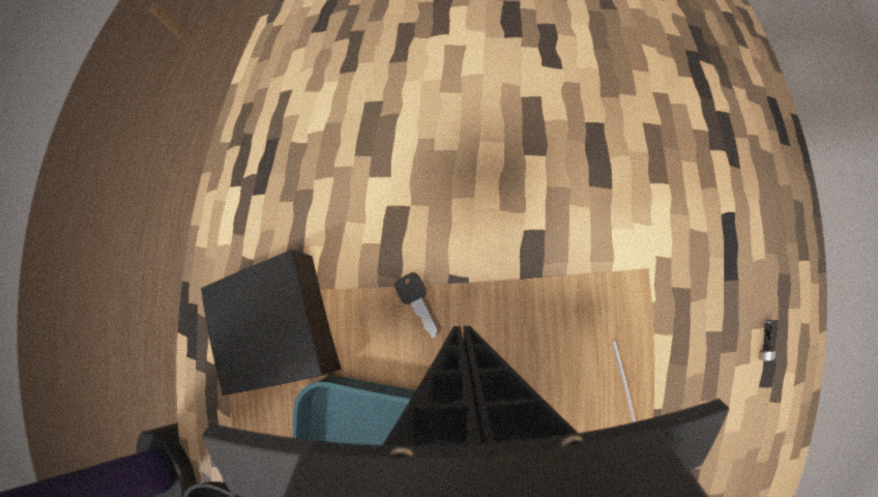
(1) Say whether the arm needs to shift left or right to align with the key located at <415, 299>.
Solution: Left
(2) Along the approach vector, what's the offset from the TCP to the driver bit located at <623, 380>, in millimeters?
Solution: 56mm
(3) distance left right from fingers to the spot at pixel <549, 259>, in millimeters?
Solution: 68mm to the right
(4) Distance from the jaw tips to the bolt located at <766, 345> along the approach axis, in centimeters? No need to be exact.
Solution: 3cm
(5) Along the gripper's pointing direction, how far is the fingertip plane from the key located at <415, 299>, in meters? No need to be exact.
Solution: 0.10m
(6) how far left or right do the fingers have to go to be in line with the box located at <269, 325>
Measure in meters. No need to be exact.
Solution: 0.13m to the left
